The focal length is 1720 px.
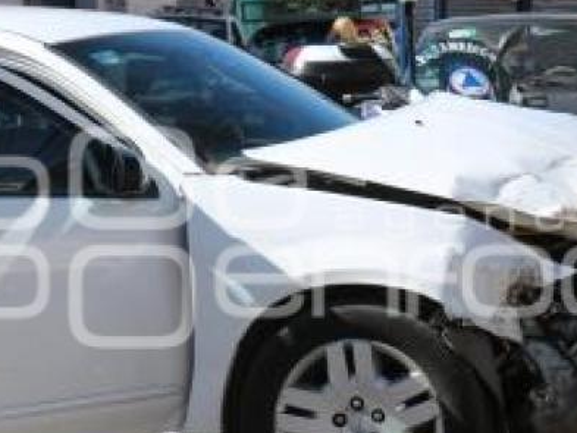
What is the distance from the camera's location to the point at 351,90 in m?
12.6

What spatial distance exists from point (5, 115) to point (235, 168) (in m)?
0.79

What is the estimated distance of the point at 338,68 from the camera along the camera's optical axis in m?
12.1

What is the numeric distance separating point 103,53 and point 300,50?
7.84 metres

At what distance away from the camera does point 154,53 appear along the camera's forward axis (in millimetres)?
6334

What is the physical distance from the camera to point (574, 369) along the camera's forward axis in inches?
210

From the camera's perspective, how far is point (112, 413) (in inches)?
215

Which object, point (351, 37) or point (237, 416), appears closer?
point (237, 416)

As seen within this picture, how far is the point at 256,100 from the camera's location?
20.9 ft

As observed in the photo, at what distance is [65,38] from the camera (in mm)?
5965

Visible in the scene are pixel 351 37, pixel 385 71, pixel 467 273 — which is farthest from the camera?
pixel 351 37

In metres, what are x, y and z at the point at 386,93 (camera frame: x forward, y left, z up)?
(8.08, -0.46, 0.58)

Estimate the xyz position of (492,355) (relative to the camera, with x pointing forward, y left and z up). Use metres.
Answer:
(5.35, -0.64, -0.44)

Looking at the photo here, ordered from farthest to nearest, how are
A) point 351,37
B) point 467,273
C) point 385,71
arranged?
point 351,37, point 385,71, point 467,273

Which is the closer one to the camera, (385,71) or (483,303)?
(483,303)

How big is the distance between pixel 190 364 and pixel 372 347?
1.93 ft

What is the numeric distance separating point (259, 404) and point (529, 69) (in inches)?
306

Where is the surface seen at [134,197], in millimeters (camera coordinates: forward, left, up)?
(5503, 489, 60)

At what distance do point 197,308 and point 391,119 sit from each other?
120 centimetres

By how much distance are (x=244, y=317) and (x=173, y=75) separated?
1.18 m

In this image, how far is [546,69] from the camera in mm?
12825

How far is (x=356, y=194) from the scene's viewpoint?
5.43m
